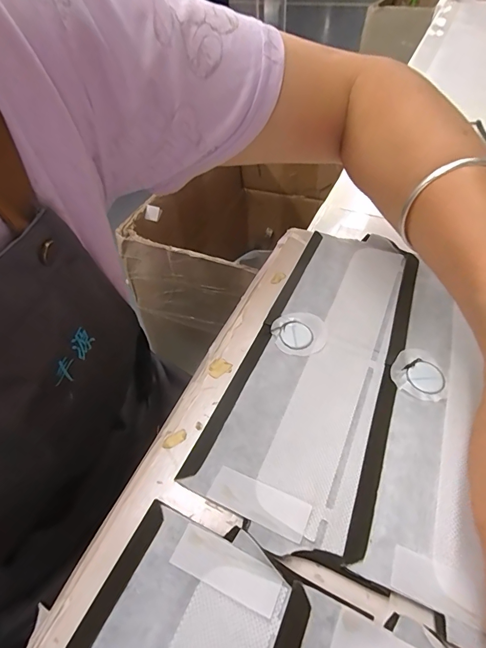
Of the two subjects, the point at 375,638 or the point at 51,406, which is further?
the point at 51,406

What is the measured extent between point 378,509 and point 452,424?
0.220 feet

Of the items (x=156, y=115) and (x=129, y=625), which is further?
(x=156, y=115)

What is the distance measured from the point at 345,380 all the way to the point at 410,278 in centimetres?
10.7

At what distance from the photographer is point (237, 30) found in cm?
22.7

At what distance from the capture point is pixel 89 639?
160 millimetres

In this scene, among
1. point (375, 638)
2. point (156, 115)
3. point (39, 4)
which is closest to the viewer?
point (375, 638)

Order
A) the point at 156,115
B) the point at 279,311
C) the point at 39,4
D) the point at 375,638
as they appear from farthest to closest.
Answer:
the point at 279,311 > the point at 156,115 > the point at 39,4 > the point at 375,638

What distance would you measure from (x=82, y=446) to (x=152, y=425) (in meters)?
0.144

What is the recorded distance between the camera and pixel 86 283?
24.7 cm

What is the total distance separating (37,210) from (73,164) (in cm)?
3.3

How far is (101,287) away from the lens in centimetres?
26.1

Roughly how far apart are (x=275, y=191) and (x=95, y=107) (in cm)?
57.2

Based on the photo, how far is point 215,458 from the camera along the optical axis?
0.211 meters

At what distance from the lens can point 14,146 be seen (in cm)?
19.5

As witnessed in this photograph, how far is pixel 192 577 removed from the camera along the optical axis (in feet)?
0.574

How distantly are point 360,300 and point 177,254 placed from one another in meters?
0.245

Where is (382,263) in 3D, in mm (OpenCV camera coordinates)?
(110, -48, 308)

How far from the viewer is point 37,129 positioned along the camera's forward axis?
19.8 cm

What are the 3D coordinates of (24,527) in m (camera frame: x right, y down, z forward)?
(-0.155, 0.145, 0.278)

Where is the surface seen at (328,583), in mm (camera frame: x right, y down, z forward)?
(38, 117, 176)

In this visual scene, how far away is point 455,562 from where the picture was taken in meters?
0.176
